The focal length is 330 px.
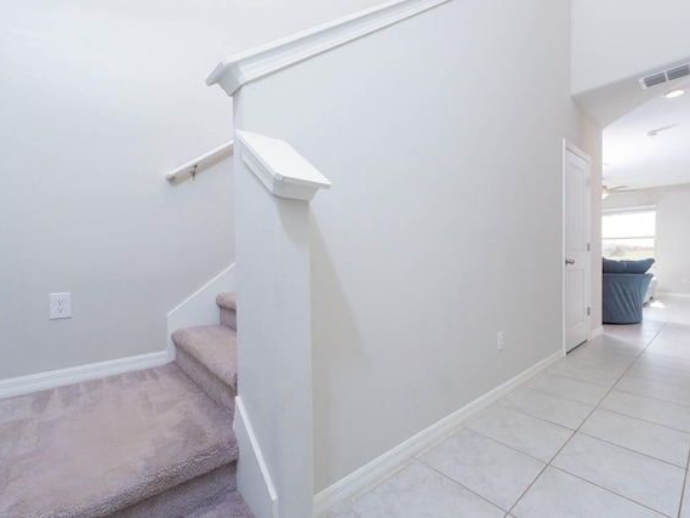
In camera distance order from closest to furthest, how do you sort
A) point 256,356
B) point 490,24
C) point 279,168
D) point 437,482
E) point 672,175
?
1. point 279,168
2. point 256,356
3. point 437,482
4. point 490,24
5. point 672,175

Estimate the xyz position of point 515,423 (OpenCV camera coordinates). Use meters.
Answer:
(0.93, 0.90, 1.76)

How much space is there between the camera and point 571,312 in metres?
2.94

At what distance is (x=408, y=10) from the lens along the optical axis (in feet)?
4.70

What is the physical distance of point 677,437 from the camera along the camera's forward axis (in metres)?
1.59

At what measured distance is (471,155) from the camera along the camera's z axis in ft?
5.94

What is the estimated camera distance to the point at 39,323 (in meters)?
1.56

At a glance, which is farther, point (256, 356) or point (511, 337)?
point (511, 337)

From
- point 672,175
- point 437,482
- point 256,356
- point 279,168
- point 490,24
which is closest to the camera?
point 279,168

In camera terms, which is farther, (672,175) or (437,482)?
(672,175)

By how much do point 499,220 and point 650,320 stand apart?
4093mm

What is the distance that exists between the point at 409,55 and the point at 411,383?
1.48 meters

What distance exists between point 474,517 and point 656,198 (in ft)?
29.5

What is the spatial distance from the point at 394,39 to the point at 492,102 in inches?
34.4

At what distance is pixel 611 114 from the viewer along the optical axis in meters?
3.27

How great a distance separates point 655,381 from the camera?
226cm

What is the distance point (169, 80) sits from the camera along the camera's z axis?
1851 mm

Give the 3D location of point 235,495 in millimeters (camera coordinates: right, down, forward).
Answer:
(-353, 771, 1106)

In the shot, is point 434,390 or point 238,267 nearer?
point 238,267

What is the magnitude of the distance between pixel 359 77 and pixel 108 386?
5.63 ft

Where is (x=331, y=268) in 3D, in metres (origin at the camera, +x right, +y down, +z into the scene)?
(-0.05, 0.04, 1.23)

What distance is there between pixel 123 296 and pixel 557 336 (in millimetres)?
3074

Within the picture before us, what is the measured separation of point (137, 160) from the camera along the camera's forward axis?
1.77 metres
